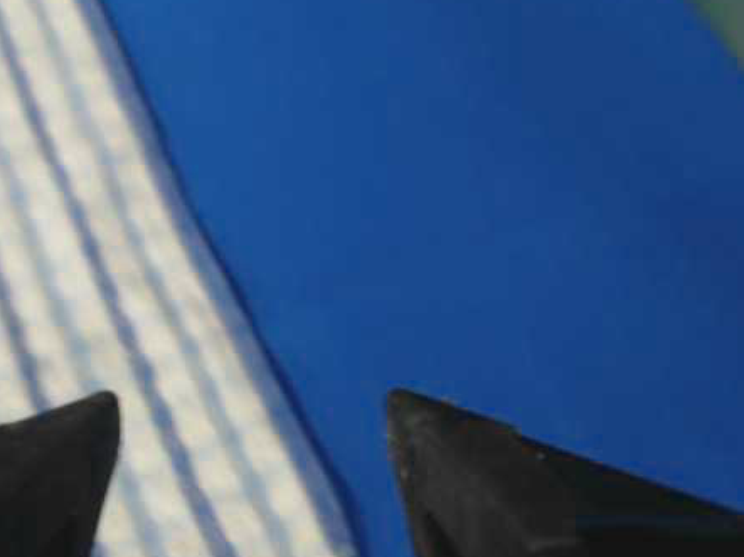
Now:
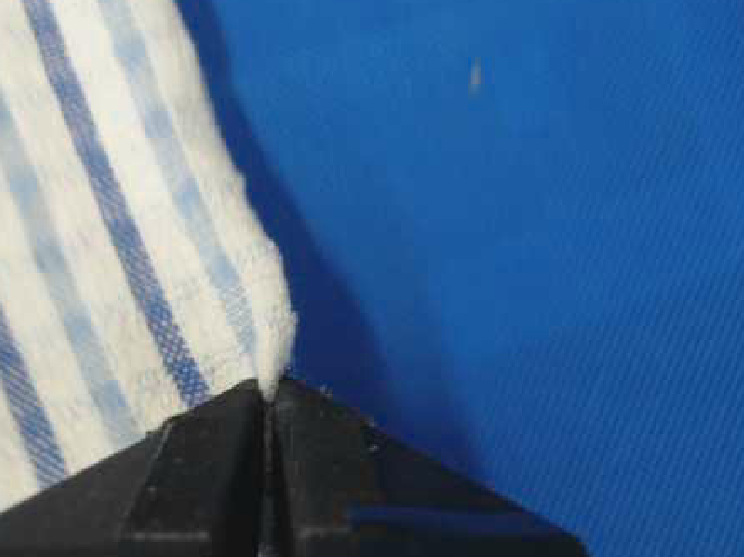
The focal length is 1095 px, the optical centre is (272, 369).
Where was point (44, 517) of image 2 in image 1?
on the gripper
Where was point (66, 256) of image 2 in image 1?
out of view
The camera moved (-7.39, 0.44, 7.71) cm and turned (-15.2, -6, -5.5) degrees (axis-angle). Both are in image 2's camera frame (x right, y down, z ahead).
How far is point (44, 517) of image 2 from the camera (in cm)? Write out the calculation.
Match in image 1: it moves with the camera, so can't triangulate
Estimated depth ≈ 9.0 cm
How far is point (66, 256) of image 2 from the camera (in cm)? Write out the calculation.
Match in image 1: out of view, so can't triangulate
Estimated depth ≈ 17.8 cm
